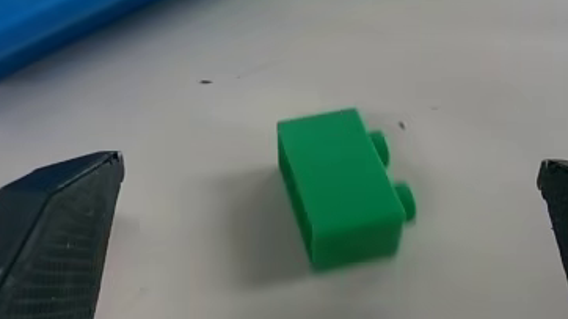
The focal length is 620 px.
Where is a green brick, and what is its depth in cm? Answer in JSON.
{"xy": [338, 186], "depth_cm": 12.5}
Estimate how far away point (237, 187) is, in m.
0.145
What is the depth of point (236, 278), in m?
0.128
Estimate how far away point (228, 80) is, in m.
0.171
